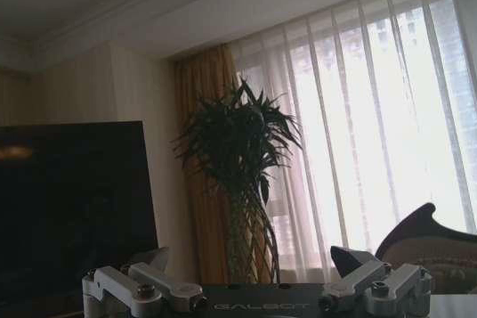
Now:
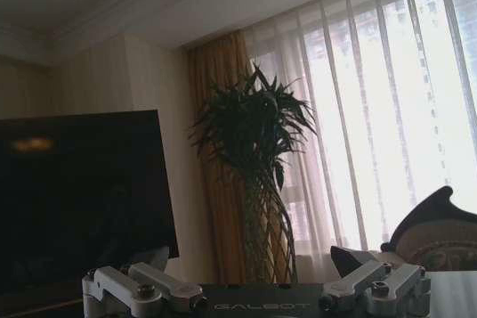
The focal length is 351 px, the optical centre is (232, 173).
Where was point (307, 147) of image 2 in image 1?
[292, 161]
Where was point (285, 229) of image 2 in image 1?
[269, 243]
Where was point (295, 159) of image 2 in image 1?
[281, 173]
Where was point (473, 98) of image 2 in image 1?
[454, 116]
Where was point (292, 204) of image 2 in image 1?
[276, 218]
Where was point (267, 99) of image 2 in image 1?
[253, 113]
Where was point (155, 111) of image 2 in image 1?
[140, 123]
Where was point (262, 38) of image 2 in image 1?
[249, 52]
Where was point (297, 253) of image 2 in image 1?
[281, 268]
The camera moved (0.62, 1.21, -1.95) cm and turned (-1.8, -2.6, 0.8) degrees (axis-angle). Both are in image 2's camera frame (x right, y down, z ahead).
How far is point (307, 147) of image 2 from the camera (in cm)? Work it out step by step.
Same point in image 1: (292, 161)
Lens distortion: small
Without the rotation = (292, 161) rotated by (1.8, 2.6, -0.8) degrees = (308, 149)
Shift in y = 149 − 147 = 2 px, too small to triangulate
Depth ≈ 260.2 cm
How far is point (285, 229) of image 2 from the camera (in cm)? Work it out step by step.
Same point in image 1: (269, 243)
Lens distortion: small
Without the rotation = (269, 243) rotated by (1.8, 2.6, -0.8) degrees = (286, 231)
Shift in y = 231 − 229 = 2 px, too small to triangulate
Depth ≈ 199.6 cm
